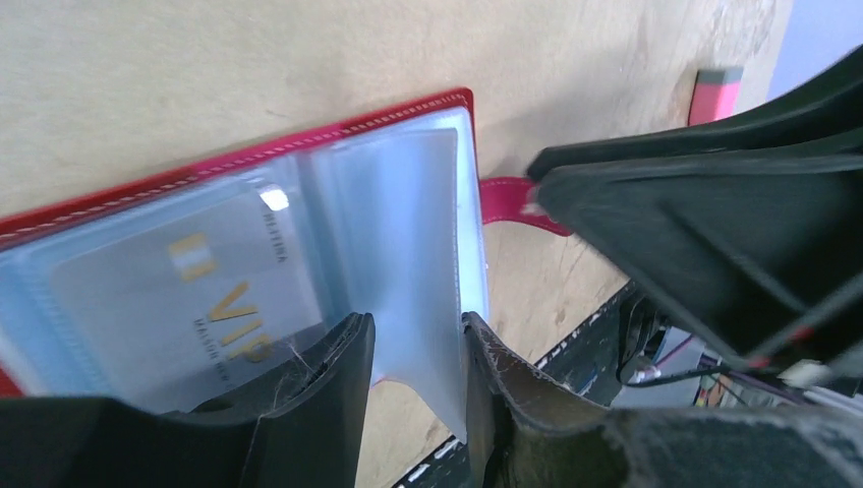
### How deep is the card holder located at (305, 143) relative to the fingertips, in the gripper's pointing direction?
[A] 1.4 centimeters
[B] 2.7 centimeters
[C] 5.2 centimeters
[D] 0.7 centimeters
B

